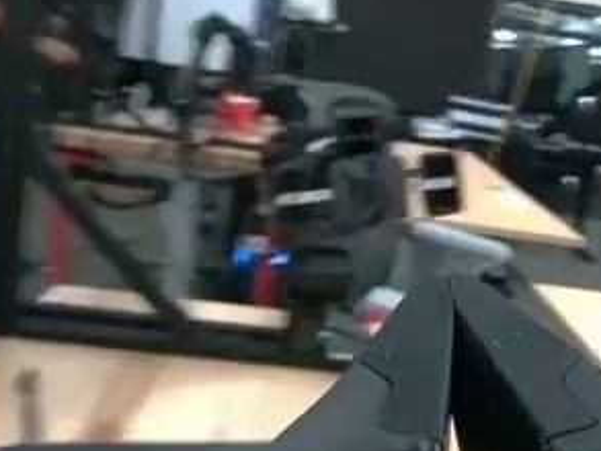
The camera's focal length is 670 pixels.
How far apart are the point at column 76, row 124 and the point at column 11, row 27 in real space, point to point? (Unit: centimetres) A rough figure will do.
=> Around 156 cm, point to point.
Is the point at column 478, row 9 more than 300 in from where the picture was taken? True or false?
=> false
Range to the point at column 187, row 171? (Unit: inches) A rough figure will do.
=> The point at column 187, row 171 sits about 85 in away.
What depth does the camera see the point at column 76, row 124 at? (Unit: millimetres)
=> About 2258 mm from the camera.
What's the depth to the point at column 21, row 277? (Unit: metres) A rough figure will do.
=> It's roughly 0.83 m from the lens.
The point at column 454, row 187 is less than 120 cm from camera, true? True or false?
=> true
